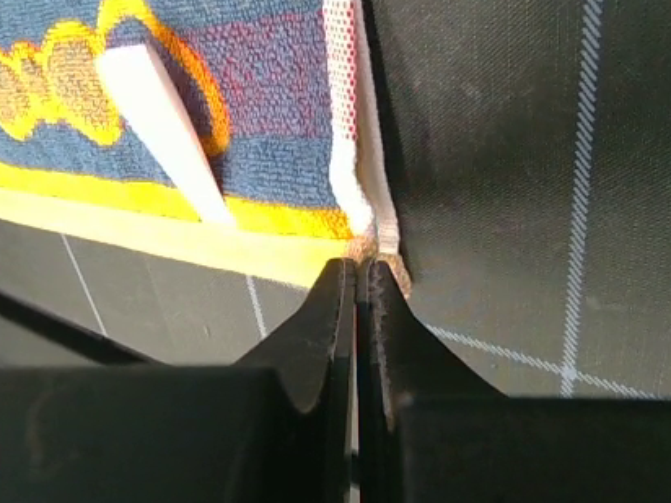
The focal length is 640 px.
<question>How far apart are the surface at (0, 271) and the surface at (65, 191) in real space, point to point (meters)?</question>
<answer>~0.144m</answer>
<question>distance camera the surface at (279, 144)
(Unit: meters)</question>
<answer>Maybe 0.157m.</answer>
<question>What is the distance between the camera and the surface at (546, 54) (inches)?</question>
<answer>Its depth is about 4.5in.</answer>
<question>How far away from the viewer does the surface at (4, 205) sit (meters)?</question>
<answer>About 0.259m from the camera.</answer>
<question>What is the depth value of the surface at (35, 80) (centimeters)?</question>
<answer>Looks like 20.5cm.</answer>
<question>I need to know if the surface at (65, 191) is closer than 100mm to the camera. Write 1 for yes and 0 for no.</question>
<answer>0</answer>
